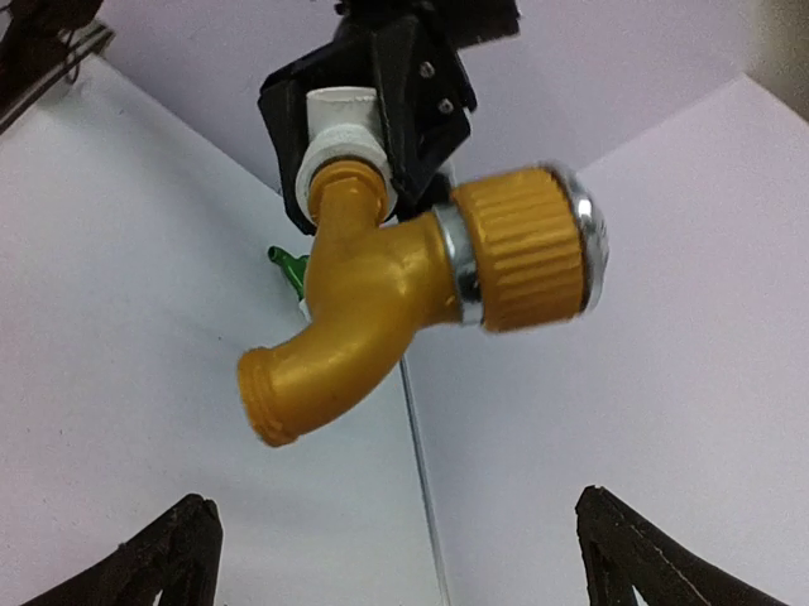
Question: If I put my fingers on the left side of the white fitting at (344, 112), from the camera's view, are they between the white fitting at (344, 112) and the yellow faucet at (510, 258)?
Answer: no

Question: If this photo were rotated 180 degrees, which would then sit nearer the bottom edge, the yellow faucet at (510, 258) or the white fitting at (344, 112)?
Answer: the white fitting

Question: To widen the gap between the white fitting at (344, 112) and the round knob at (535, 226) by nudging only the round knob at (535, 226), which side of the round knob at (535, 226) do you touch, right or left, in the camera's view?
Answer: left

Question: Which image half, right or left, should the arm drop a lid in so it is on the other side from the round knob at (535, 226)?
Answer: left

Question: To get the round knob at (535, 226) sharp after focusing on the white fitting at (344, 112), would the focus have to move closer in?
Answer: yes

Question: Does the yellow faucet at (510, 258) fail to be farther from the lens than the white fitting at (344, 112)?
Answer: yes

